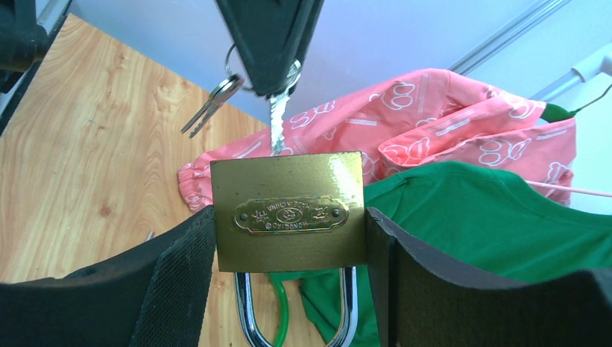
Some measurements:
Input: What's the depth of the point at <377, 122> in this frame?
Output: Approximately 41.9 centimetres.
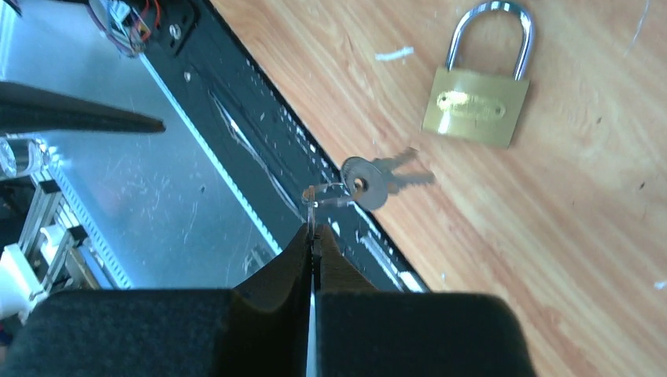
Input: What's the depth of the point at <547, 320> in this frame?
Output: Approximately 27.3 centimetres.
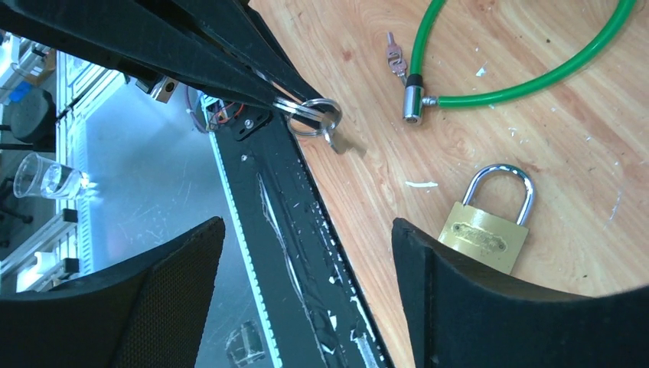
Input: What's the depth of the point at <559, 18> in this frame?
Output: Approximately 32.5 centimetres.
